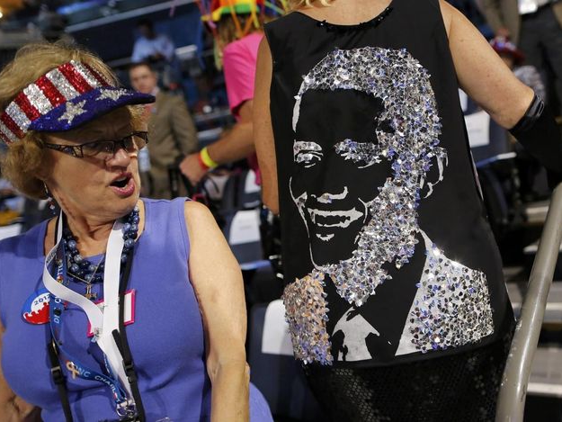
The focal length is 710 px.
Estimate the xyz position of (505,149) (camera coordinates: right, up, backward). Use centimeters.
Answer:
(115, 31, -364)

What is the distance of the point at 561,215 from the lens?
164 cm

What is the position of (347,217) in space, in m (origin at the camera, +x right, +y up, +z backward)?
(0.13, -0.01, -1.36)

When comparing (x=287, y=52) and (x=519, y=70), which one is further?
(x=519, y=70)

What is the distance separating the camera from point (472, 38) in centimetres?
139

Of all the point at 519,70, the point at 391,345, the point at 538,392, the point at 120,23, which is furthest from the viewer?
the point at 120,23

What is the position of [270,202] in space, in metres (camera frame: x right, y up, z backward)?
(-0.02, 0.02, -1.63)

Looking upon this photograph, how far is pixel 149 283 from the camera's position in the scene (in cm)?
144

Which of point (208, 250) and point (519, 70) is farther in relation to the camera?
point (519, 70)

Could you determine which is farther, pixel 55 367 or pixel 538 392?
pixel 538 392

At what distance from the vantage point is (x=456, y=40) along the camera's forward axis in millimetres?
1386

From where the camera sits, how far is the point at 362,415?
1.47m

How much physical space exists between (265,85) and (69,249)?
0.53 m

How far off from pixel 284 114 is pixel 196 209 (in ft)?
0.92

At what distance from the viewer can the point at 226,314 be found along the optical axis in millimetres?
1431

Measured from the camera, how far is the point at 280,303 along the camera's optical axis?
7.93 ft

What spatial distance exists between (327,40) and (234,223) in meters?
2.48

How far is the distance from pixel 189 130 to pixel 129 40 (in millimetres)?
5368

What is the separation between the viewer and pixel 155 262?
1466 millimetres

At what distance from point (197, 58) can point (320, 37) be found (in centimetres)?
736

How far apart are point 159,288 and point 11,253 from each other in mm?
365

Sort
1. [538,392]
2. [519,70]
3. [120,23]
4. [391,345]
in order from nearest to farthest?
1. [391,345]
2. [538,392]
3. [519,70]
4. [120,23]

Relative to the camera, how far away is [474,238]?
136cm
